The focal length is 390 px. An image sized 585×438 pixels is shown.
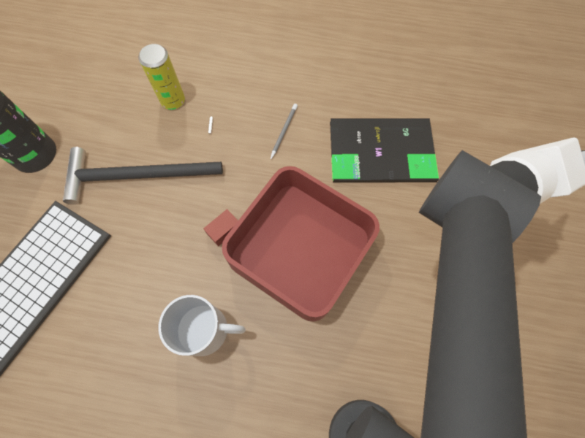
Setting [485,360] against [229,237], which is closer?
[485,360]

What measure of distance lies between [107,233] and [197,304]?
22.0 cm

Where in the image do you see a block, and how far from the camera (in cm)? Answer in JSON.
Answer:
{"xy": [221, 227], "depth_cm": 70.4}

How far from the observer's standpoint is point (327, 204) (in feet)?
2.416

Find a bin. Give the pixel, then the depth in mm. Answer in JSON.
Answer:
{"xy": [300, 242], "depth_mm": 724}

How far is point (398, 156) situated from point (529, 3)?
1.807 ft

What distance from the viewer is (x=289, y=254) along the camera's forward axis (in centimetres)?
71.7

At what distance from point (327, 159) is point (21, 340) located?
624 mm

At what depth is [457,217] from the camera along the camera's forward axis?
14.81 inches

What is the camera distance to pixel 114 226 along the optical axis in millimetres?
736

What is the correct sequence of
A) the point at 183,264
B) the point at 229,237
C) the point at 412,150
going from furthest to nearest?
the point at 412,150 > the point at 183,264 > the point at 229,237

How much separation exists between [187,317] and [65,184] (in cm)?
34.7

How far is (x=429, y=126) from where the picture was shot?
2.628ft

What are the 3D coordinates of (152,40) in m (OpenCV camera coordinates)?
(-0.316, -0.403, 0.889)

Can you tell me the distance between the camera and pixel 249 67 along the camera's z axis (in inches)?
34.05

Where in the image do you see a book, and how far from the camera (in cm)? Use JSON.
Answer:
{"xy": [382, 150], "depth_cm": 78.1}

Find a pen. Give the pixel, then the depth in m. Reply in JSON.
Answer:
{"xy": [284, 130], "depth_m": 0.800}

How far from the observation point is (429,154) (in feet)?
2.556

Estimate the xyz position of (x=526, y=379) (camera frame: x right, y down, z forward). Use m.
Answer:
(0.386, 0.266, 0.649)

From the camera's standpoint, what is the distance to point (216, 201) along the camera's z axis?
2.477 feet

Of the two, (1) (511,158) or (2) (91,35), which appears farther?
(2) (91,35)
